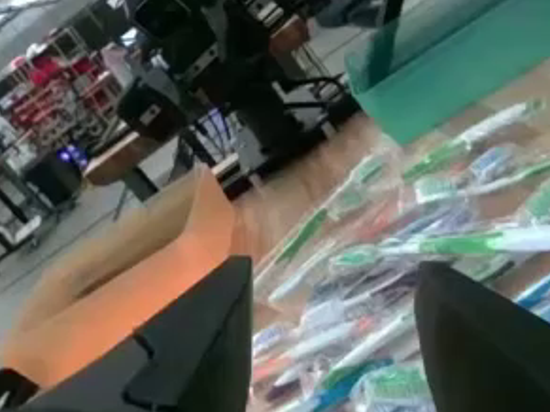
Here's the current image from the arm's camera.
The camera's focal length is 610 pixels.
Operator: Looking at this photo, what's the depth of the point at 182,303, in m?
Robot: 0.087 m.
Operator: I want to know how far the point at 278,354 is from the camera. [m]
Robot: 0.420 m.
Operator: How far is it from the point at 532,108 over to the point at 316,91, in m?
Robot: 0.357 m.
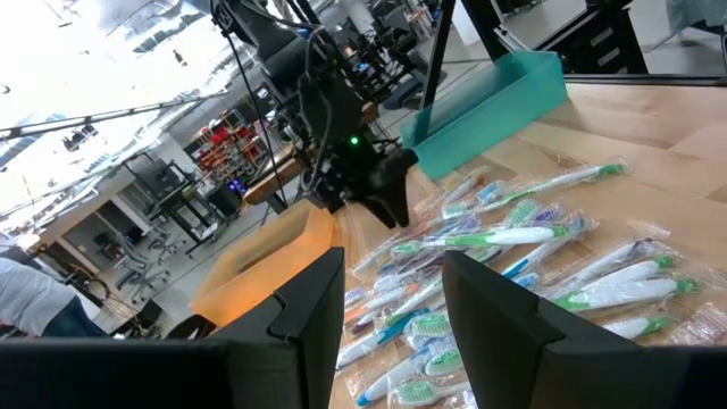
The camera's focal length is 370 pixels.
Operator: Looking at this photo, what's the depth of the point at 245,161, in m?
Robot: 4.068 m.
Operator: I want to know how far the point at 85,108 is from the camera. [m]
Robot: 3.579 m.
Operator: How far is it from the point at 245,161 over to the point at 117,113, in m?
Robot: 1.315 m.
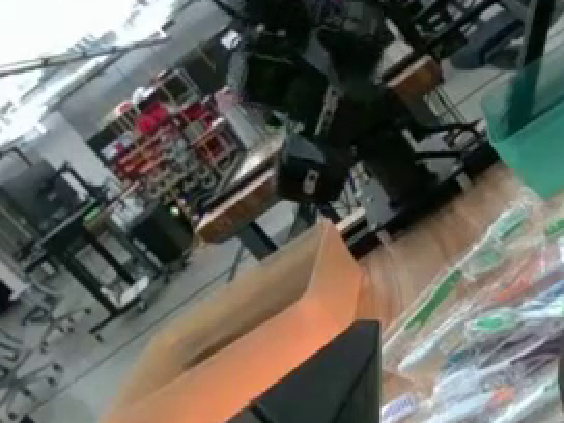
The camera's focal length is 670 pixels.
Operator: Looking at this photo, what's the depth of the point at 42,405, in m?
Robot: 4.145 m.
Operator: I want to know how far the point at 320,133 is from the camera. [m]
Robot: 0.617 m.
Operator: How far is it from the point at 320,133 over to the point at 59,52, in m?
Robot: 3.766 m.
